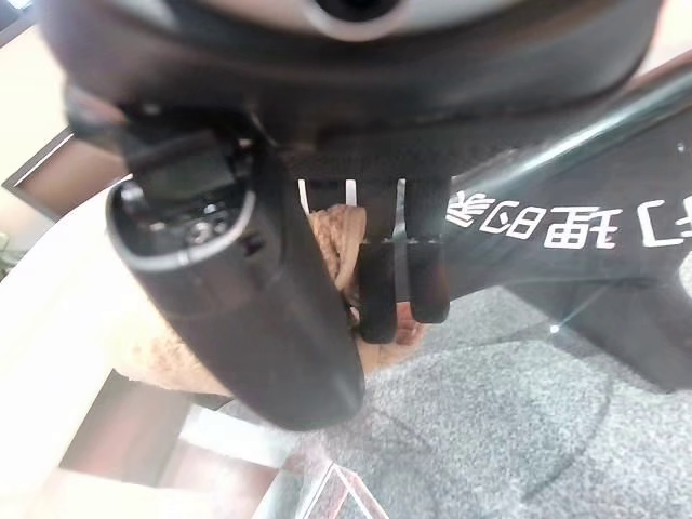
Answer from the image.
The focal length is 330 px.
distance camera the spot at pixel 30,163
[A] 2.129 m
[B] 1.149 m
[B]
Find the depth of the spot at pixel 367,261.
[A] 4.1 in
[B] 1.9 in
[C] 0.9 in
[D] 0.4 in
[A]
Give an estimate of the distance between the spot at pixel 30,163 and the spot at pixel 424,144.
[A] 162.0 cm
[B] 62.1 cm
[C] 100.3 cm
[A]
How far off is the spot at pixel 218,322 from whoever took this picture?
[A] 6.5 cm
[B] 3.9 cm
[A]
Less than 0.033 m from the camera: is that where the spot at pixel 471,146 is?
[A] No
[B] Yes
[A]
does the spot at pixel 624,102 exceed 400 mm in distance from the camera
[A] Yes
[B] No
[B]
